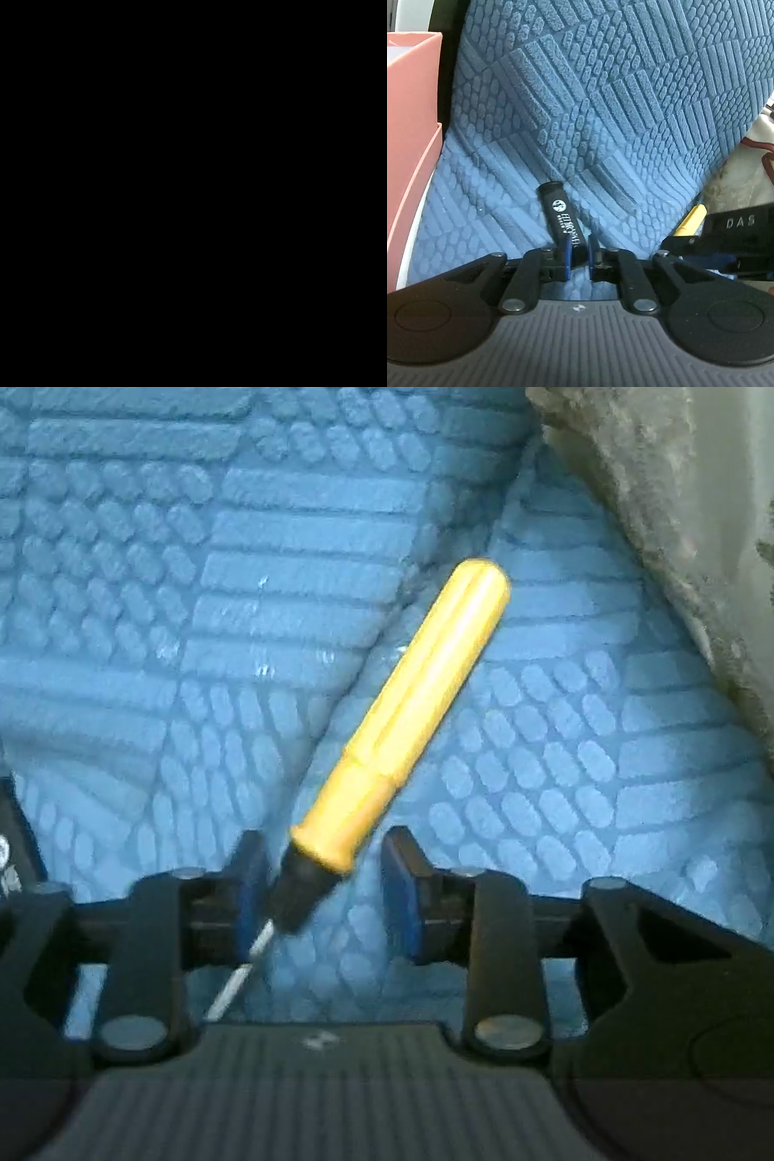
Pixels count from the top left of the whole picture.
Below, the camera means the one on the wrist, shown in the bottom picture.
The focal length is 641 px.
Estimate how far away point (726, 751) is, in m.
0.145
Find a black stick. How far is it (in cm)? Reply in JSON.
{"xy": [9, 843], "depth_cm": 20.2}
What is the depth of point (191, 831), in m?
0.190
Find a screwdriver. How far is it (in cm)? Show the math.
Position in the image: (400, 723)
Opposite edges: (327, 779), (384, 812)
Size in the image = √((384 − 327)² + (812 − 779)²) = 66 px
True size ≈ 1.5 cm
Distance = focal length × true size / size in the image = 641 × 1.5 / 66 = 14.6 cm
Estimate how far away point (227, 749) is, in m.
0.195
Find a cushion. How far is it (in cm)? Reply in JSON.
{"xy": [56, 507], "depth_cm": 18.4}
